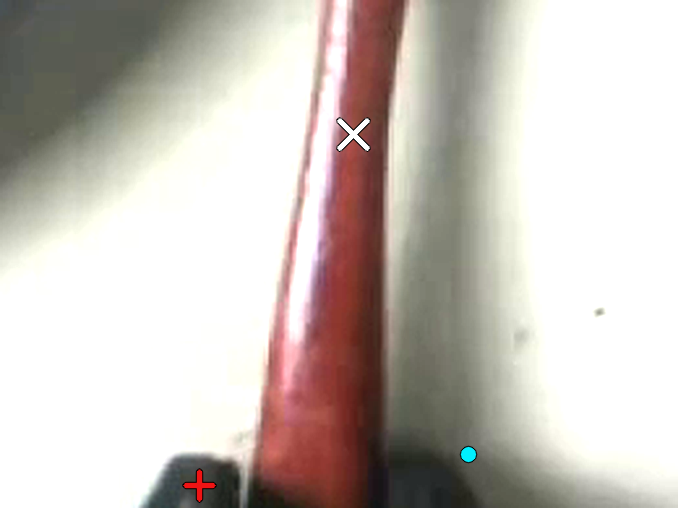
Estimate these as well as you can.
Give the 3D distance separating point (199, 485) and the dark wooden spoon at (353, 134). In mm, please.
32 mm.
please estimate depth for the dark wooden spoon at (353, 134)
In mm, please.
107 mm.
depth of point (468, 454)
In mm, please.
129 mm.
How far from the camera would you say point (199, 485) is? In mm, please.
108 mm.
